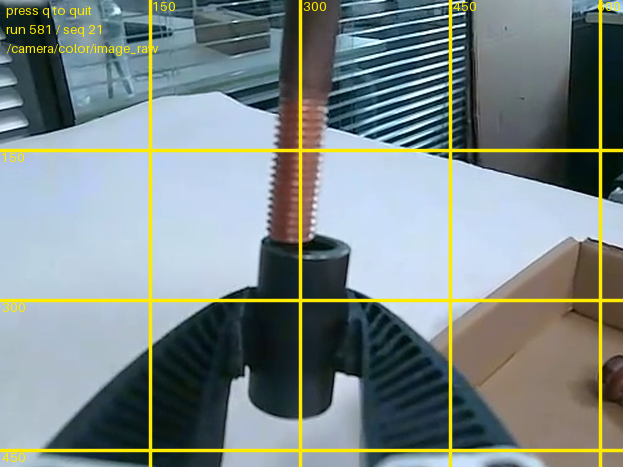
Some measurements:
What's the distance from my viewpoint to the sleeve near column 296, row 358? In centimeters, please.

12.1

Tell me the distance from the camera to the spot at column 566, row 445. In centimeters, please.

22.4

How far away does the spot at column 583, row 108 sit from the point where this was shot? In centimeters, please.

183.6

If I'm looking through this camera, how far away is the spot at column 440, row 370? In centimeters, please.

10.4

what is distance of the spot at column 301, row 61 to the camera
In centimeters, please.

11.2

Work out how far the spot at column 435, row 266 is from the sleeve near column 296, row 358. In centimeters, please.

23.6

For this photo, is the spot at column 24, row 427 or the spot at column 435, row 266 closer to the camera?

spot at column 24, row 427

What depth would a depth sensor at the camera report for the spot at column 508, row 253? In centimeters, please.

35.8

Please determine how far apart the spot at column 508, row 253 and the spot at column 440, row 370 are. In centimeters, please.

27.4

